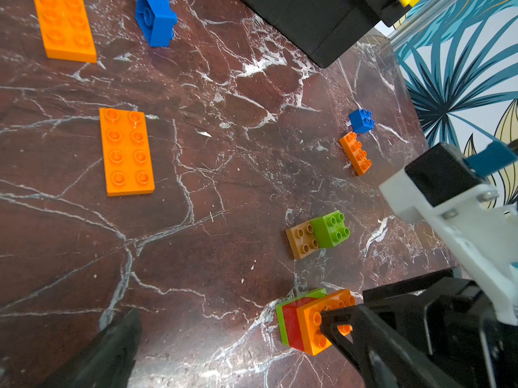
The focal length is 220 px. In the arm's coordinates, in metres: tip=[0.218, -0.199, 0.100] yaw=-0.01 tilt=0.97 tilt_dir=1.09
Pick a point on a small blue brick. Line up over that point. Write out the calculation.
Small blue brick: pixel (156, 18)
Where the gripper would land: (179, 301)
Gap right in the picture ≈ -0.052 m
Gap up in the picture ≈ 0.216 m
Picture right, in the arm's axes = (cos(yaw), sin(yaw)) = (cos(-0.01), sin(-0.01)) = (1.000, -0.010)
Picture up, in the arm's axes = (-sin(yaw), cos(yaw)) = (0.010, 1.000)
Move = gap right × picture right + gap up × picture up = -0.052 × (1.000, -0.010) + 0.216 × (0.010, 1.000) = (-0.050, 0.217) m
New position = tip + move = (0.218, -0.199) + (-0.050, 0.217) = (0.168, 0.018) m
Length of the move = √((-0.050)² + 0.217²) = 0.223 m
Lined up to begin with (within 0.02 m)? 0.223 ≥ 0.02, so no
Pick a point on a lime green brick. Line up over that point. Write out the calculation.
Lime green brick: pixel (328, 225)
Where the gripper would land: (179, 301)
Gap right in the picture ≈ 0.145 m
Gap up in the picture ≈ 0.065 m
Picture right, in the arm's axes = (cos(yaw), sin(yaw)) = (cos(-0.01), sin(-0.01)) = (1.000, -0.010)
Picture up, in the arm's axes = (-sin(yaw), cos(yaw)) = (0.010, 1.000)
Move = gap right × picture right + gap up × picture up = 0.145 × (1.000, -0.010) + 0.065 × (0.010, 1.000) = (0.146, 0.064) m
New position = tip + move = (0.218, -0.199) + (0.146, 0.064) = (0.364, -0.135) m
Length of the move = √(0.146² + 0.064²) = 0.159 m
Lined up to begin with (within 0.02 m)? 0.159 ≥ 0.02, so no
